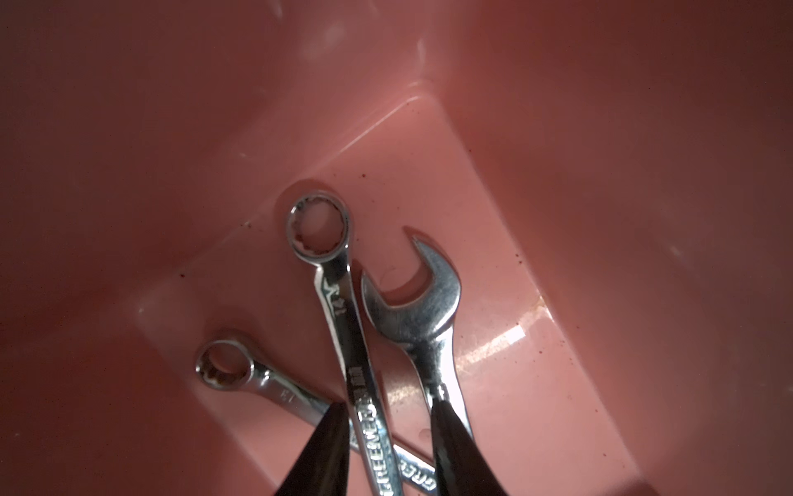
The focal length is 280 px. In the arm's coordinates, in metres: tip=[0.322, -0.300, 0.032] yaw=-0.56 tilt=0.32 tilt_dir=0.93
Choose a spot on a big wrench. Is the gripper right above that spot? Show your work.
Big wrench: at (416, 324)
Where the gripper would land: (392, 395)
Gap right in the image: about 0.009 m
Gap up in the image: about 0.027 m
Image right, in the arm's axes = (cos(yaw), sin(yaw)) = (cos(-0.56), sin(-0.56)) = (0.847, -0.531)
Image up, in the arm's axes = (-sin(yaw), cos(yaw)) = (0.531, 0.847)
Move = gap right * image right + gap up * image up = 0.009 * (0.847, -0.531) + 0.027 * (0.531, 0.847) = (0.022, 0.018) m
Target = tip + move = (0.322, -0.300) + (0.022, 0.018) = (0.344, -0.282) m
Distance to move = sqrt(0.022^2 + 0.018^2) = 0.028 m
Lined up (within 0.02 m)? 0.028 >= 0.02, so no
